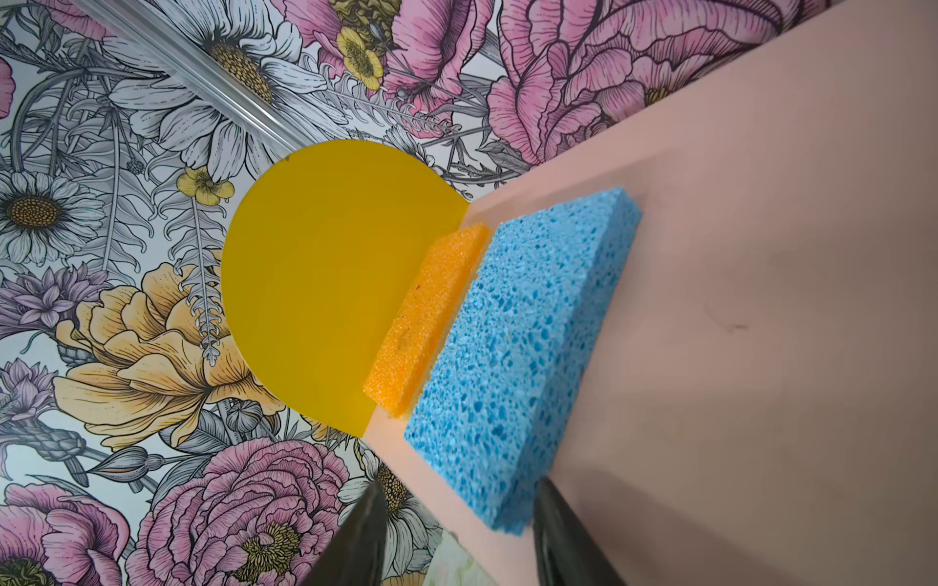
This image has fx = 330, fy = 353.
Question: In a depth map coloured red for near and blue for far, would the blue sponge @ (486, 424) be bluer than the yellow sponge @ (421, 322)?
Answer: no

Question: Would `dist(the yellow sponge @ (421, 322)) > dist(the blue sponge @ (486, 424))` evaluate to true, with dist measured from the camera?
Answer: yes

